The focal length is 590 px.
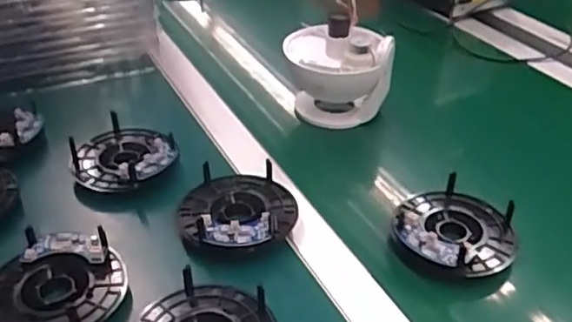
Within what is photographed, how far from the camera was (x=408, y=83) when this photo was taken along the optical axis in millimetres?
982

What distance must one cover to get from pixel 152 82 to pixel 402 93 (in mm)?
456

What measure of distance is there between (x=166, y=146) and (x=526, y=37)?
0.642 meters

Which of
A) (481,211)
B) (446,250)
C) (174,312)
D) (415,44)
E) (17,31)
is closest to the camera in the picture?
(174,312)

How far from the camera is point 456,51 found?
939 mm

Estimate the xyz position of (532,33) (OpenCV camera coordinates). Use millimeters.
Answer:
(388, -201, 932)

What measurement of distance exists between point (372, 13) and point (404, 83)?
229mm

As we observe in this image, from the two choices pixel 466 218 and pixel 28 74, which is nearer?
pixel 466 218

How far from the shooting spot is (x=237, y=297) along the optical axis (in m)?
0.432

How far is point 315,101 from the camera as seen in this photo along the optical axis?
2.285 feet

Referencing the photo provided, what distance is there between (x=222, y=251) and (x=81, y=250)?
4.29 inches

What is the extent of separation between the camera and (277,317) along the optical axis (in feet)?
1.411

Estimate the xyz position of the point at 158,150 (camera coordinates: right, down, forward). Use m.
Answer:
(-0.122, -0.010, 0.567)

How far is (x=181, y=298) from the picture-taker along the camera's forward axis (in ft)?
1.430

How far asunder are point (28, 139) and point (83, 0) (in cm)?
19.5

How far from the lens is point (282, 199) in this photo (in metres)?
0.527

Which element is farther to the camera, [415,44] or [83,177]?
[415,44]

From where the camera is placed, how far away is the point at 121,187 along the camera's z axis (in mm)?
546

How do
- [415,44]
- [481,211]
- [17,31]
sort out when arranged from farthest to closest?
1. [415,44]
2. [17,31]
3. [481,211]

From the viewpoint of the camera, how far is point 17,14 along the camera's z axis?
658 mm

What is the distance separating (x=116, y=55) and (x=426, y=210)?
429mm

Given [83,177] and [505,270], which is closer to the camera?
[505,270]

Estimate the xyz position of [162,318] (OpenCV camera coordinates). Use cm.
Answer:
(-8.8, 11.1, 41.8)
